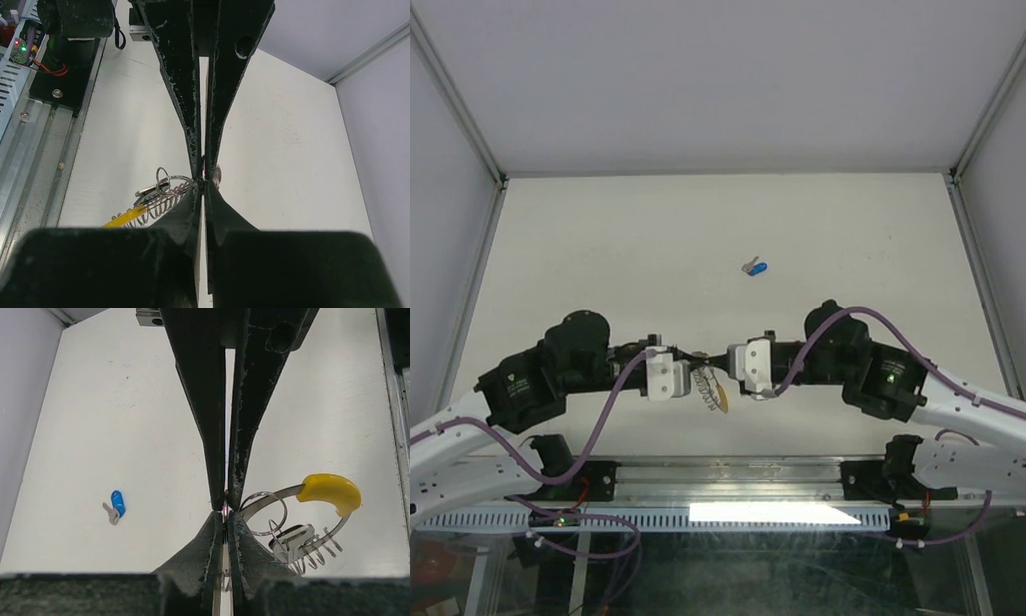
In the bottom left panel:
> Can you tell me which is farther away, the yellow segment seen at (330, 493) or point (158, 407)?
point (158, 407)
> Say whether point (252, 363) sits closer to the lens than point (314, 441) does. True or false?
true
> Estimate the distance between the camera and point (22, 373). Report lengths in millimeters. No need to be exact. Say it as you would aloud.
seven hundred eighty-three millimetres
> Which one is less deep in the scene, point (91, 363) or point (109, 516)?
point (109, 516)
